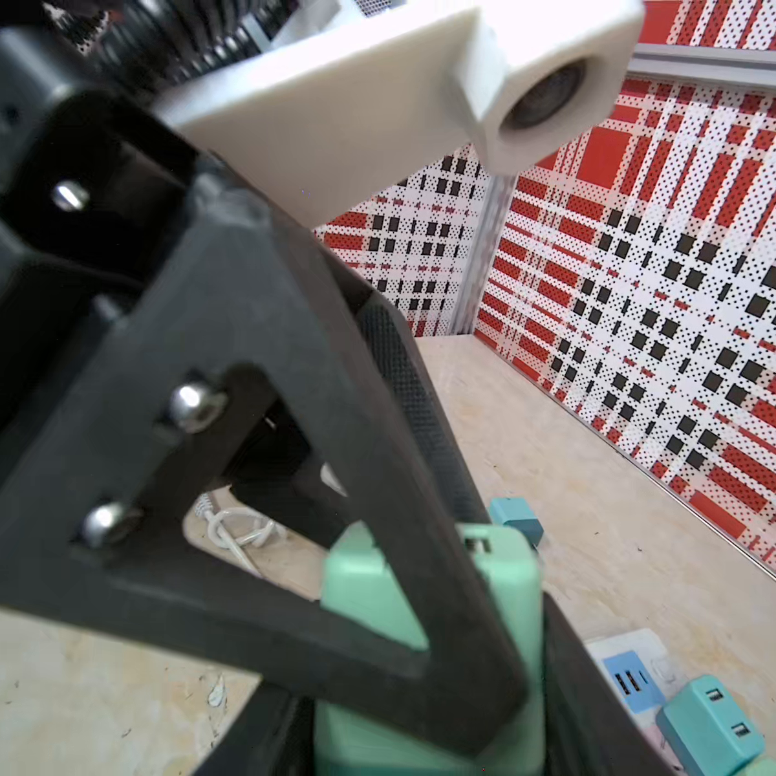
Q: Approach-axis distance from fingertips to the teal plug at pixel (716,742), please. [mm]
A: 74
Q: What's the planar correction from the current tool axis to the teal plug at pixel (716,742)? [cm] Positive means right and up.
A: +17.5, -20.5
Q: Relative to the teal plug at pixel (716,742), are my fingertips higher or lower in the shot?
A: higher
